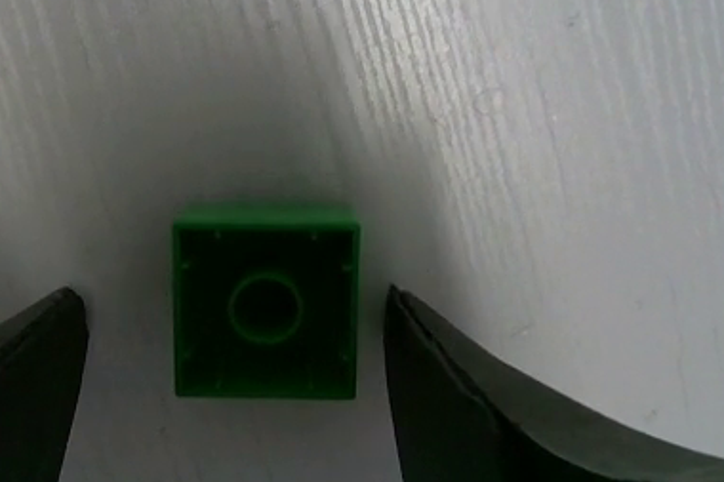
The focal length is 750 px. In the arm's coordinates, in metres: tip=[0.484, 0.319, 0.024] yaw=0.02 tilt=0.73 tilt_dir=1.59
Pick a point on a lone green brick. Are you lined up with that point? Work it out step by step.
Lone green brick: pixel (265, 301)
Where the gripper would land, going straight down: (233, 307)
Error right in the image ~ 0.006 m
Error up in the image ~ 0.006 m
Image right, in the arm's axes = (cos(yaw), sin(yaw)) = (cos(0.02), sin(0.02)) = (1.000, 0.020)
Image up, in the arm's axes = (-sin(yaw), cos(yaw)) = (-0.020, 1.000)
Move = error right * image right + error up * image up = 0.006 * (1.000, 0.020) + 0.006 * (-0.020, 1.000) = (0.006, 0.006) m
Goal = tip + move = (0.484, 0.319) + (0.006, 0.006) = (0.490, 0.325) m
Distance to move = sqrt(0.006**2 + 0.006**2) = 0.008 m
Lined up (within 0.02 m)? 0.008 < 0.02, so yes
